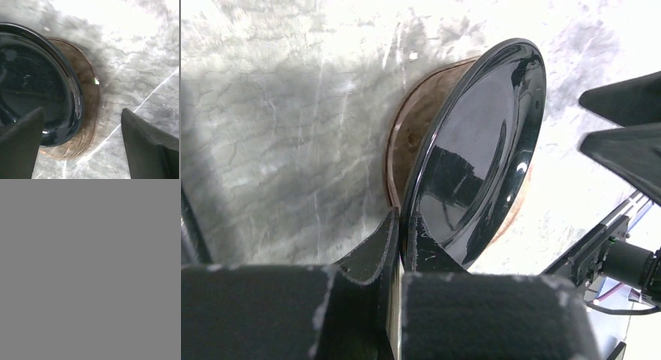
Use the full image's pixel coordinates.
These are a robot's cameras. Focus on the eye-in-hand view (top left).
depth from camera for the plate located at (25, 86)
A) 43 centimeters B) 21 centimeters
B) 21 centimeters
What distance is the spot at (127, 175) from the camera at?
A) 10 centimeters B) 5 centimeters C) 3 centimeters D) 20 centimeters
D) 20 centimeters
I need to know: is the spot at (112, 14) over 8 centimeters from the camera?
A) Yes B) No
A) Yes
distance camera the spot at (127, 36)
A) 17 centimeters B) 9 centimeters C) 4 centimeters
A) 17 centimeters
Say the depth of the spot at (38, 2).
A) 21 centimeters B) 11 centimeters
A) 21 centimeters
